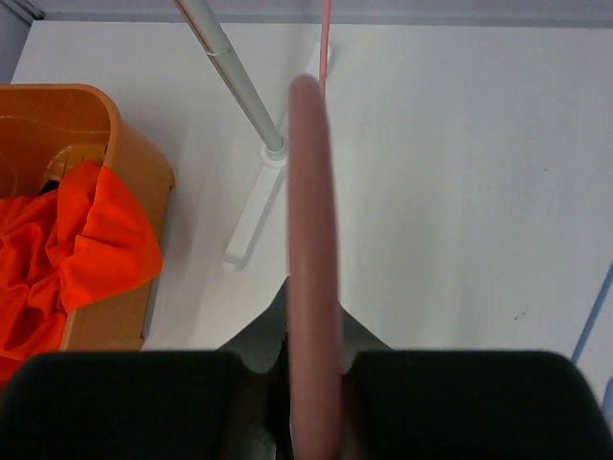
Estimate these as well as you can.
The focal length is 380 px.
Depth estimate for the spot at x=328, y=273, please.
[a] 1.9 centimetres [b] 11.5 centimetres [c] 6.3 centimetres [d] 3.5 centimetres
c
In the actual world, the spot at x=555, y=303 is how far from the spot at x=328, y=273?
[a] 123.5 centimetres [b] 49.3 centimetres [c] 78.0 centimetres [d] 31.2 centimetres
b
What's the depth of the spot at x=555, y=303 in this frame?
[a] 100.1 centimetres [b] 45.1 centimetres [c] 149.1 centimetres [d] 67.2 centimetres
b
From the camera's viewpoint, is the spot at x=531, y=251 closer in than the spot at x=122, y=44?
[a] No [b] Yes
b
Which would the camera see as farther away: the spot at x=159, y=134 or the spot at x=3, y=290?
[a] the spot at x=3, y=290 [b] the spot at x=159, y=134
b
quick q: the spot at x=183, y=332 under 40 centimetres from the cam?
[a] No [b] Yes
a
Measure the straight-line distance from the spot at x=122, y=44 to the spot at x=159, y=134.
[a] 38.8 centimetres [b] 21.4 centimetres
b
